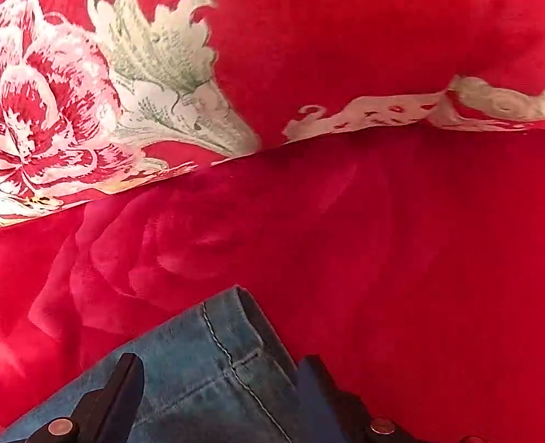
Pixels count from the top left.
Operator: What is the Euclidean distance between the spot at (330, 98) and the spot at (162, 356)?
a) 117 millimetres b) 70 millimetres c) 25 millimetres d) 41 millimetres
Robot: a)
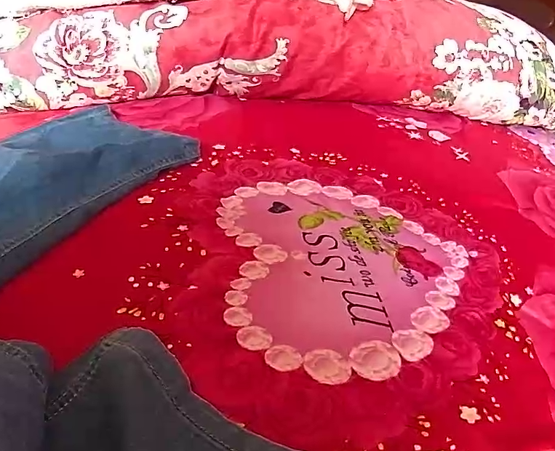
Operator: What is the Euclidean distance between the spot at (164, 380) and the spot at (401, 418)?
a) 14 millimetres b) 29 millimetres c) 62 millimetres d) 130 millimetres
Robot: d)
